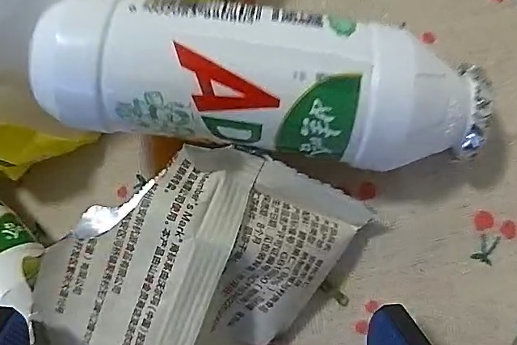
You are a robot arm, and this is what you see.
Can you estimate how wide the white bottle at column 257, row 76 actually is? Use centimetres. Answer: 3.3
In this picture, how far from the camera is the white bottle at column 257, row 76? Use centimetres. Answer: 10.8
